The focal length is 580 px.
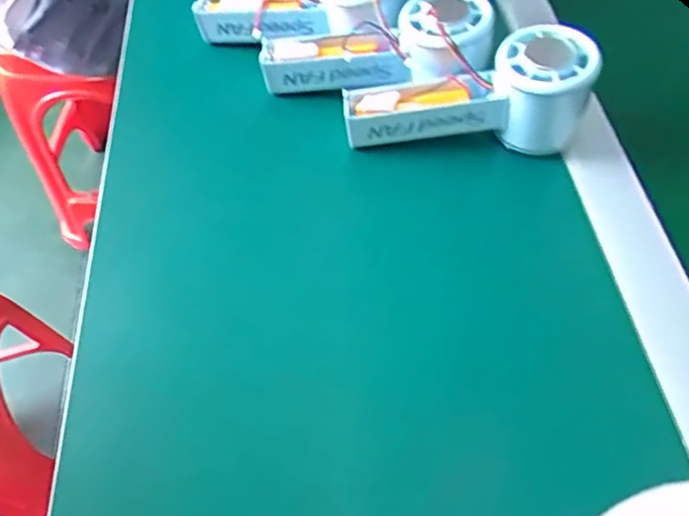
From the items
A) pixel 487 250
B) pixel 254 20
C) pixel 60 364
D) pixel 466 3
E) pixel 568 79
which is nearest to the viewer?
pixel 568 79

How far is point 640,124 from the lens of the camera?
0.396 metres

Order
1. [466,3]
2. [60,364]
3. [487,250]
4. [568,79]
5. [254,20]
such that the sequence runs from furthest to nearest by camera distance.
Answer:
1. [60,364]
2. [487,250]
3. [254,20]
4. [466,3]
5. [568,79]

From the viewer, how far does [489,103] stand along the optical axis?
350 mm

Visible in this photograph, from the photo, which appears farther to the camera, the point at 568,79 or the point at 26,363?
the point at 26,363

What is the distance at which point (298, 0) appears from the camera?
41.4 centimetres

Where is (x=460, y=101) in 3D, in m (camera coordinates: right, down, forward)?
(0.071, -0.096, 0.355)

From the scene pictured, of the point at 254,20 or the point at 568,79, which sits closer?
the point at 568,79

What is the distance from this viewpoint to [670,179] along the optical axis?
42.4 cm

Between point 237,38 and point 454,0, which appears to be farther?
point 237,38

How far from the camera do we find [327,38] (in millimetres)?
391

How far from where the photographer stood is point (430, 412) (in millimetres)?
610

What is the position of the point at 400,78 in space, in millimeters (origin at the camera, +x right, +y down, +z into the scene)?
(36, -115, 373)

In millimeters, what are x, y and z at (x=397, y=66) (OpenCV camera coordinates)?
(34, -124, 376)

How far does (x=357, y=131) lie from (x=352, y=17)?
0.265ft

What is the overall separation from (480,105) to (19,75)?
892mm

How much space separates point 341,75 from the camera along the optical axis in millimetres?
390

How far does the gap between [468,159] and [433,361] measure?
0.253 m

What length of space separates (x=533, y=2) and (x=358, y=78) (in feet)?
0.752

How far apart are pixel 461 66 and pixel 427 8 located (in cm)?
4.1

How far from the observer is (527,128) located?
363mm

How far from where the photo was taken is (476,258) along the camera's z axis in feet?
1.541

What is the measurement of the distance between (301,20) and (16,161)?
147.9cm
